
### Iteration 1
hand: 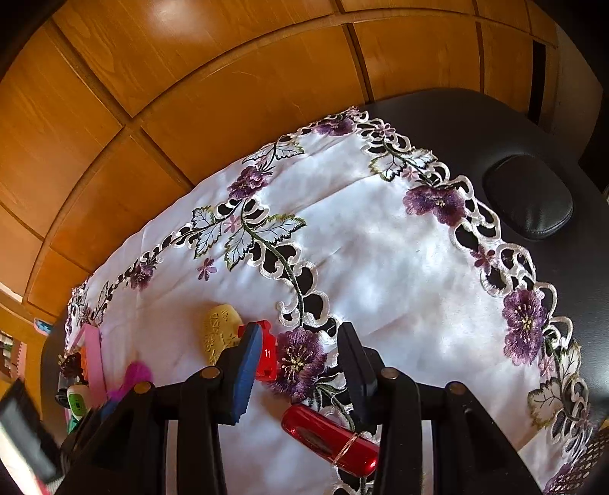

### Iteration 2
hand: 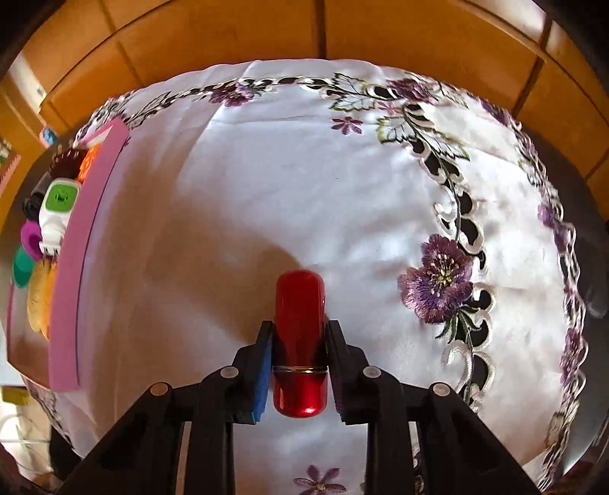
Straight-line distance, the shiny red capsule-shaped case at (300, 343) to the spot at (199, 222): 10.7 centimeters.
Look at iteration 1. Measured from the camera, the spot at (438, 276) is 16.2 centimeters away.
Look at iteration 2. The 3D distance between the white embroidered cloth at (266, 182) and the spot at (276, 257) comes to 5.9 centimeters.
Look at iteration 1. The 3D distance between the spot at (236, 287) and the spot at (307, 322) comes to 8.4 centimeters.
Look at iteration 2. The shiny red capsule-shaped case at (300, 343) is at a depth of 10.6 centimeters.
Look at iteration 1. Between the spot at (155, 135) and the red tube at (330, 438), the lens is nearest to the red tube at (330, 438).
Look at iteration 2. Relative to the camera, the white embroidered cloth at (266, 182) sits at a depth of 16.1 centimeters.
